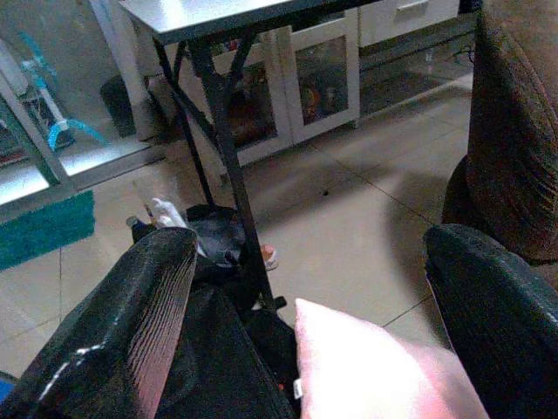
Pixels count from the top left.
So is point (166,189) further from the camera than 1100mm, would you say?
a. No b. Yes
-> a
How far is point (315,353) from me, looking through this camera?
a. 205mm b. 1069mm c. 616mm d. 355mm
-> c
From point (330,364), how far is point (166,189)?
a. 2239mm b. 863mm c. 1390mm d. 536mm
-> d
